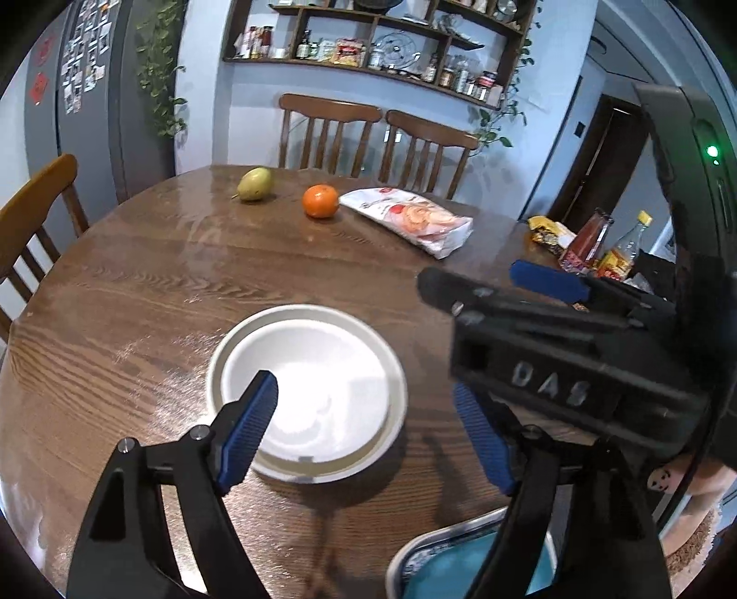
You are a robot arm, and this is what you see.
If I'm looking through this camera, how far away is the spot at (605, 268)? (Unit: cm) 42.4 centimeters
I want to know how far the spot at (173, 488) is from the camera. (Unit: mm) 139 millimeters
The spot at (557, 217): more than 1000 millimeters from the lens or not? Yes
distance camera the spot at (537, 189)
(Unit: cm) 270.5 centimeters
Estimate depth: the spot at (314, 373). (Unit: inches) 9.1 inches
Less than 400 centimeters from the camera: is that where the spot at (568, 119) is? Yes
